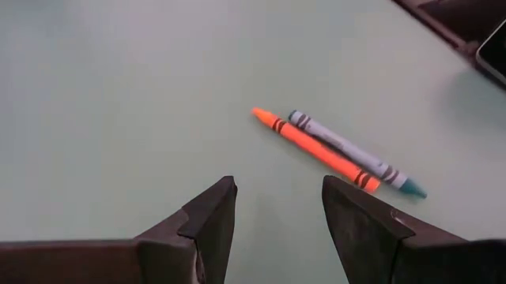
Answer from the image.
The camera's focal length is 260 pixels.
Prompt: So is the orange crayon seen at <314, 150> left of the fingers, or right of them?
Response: Right.

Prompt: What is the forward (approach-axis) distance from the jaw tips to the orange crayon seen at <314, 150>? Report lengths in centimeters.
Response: 6.1 cm.

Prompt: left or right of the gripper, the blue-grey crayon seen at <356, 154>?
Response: Right.

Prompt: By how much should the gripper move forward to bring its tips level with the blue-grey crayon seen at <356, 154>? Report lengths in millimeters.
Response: 53 mm.

